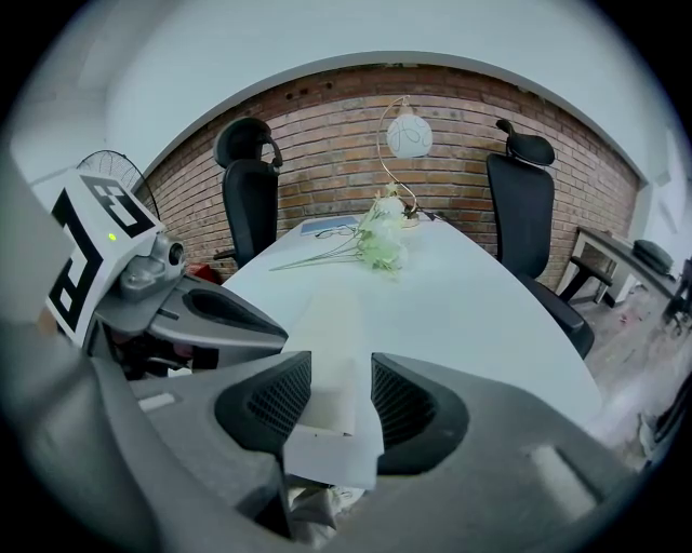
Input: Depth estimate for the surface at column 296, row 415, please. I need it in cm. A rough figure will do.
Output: 8 cm
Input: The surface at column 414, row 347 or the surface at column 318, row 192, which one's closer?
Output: the surface at column 414, row 347
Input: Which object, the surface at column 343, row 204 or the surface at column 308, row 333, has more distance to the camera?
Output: the surface at column 343, row 204
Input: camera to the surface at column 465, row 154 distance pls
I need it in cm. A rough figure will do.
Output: 53 cm
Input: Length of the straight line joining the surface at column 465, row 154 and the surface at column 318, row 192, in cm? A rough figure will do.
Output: 71 cm
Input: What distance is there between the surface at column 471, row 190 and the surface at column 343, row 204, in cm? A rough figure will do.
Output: 63 cm
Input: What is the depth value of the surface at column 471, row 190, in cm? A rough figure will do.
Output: 61 cm
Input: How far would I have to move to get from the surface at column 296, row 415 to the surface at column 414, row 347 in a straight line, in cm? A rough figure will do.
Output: 13 cm
